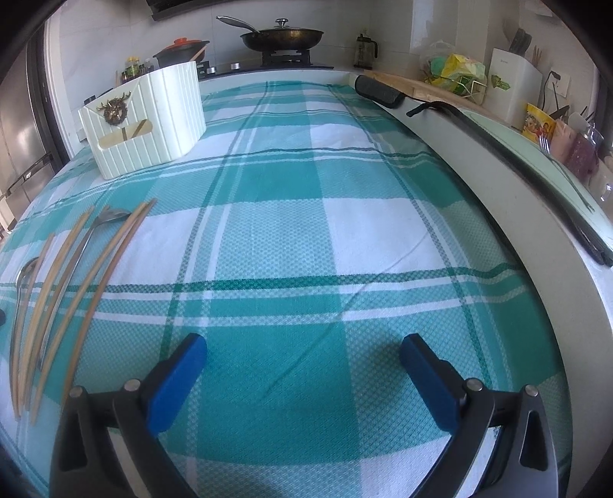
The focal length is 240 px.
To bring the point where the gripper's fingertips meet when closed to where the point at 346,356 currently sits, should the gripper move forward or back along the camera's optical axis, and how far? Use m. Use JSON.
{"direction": "back", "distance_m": 0.022}

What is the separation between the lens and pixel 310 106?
0.372 metres

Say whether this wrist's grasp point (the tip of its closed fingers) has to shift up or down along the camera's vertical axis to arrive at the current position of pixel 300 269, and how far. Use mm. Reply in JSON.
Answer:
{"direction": "up", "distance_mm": 34}

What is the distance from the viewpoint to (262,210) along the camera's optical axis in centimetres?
17.6

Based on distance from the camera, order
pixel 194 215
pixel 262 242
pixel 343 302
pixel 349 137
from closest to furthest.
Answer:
pixel 343 302 → pixel 262 242 → pixel 194 215 → pixel 349 137

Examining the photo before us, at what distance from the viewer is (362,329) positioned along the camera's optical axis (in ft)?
0.381

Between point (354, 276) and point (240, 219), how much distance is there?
0.304ft

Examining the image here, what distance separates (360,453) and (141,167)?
1.187ft

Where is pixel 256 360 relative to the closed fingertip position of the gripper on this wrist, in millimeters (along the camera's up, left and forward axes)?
(-10, 24, -22)

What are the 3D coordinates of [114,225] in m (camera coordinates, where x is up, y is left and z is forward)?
(0.039, 0.183, 0.173)

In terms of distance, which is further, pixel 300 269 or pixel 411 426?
pixel 300 269

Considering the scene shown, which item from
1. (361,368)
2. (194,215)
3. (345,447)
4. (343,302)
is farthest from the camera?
(194,215)

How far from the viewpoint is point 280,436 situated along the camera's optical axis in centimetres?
8.3

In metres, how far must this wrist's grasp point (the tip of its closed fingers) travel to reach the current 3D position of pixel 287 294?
0.022

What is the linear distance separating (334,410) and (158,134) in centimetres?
31.7

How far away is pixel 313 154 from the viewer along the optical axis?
0.769ft

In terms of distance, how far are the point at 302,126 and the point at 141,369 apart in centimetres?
32.8

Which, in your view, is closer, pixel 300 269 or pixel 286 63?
pixel 300 269

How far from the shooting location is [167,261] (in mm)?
145

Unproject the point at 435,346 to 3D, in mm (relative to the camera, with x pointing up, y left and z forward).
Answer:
(-44, -71, 107)

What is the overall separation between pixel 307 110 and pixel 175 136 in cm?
23.1

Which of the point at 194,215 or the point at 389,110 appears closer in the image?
the point at 194,215

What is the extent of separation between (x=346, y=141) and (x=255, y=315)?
0.239 meters

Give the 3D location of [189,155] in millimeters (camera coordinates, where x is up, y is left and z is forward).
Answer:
(138, 143, 250)

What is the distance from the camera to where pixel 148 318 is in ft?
0.388

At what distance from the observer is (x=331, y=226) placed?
16.3cm

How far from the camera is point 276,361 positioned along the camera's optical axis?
4.20 inches
